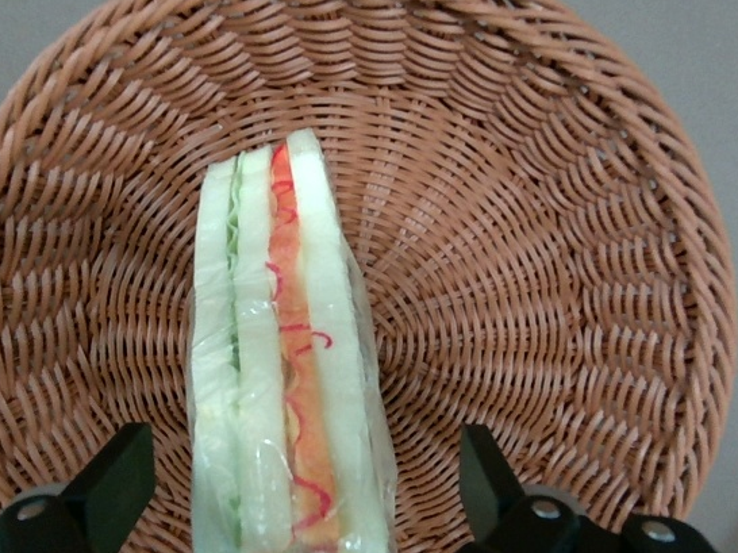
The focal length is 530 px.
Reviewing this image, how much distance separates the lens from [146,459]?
0.472ft

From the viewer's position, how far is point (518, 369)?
0.237 meters

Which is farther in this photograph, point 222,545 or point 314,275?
point 314,275

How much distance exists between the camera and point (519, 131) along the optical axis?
21.2 centimetres

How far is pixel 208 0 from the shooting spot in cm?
16.7

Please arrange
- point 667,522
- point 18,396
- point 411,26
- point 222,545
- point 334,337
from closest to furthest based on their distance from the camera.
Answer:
1. point 667,522
2. point 222,545
3. point 334,337
4. point 411,26
5. point 18,396

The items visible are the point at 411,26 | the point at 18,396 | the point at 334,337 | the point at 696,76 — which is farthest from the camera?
the point at 696,76

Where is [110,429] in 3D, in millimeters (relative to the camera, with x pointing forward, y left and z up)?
(235, 118, -70)

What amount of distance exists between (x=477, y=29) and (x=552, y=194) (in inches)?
3.08

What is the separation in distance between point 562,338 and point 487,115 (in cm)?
10.2

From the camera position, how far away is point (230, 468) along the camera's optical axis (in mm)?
132

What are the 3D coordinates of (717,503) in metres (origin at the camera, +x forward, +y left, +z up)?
(0.272, -0.175, -0.114)

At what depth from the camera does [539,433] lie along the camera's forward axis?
9.59 inches

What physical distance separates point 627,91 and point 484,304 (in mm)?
100

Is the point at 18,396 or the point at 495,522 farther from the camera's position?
the point at 18,396

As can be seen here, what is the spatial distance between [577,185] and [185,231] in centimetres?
16.2

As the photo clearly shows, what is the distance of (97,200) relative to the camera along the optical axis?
0.211 metres

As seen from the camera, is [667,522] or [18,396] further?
[18,396]

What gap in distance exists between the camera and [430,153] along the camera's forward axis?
0.721 ft

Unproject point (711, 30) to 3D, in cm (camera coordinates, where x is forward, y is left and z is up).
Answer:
(23.0, -14.9, 10.7)

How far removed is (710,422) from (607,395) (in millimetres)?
38

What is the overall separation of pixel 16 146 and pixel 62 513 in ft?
0.426

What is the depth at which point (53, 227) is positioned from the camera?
0.201 m
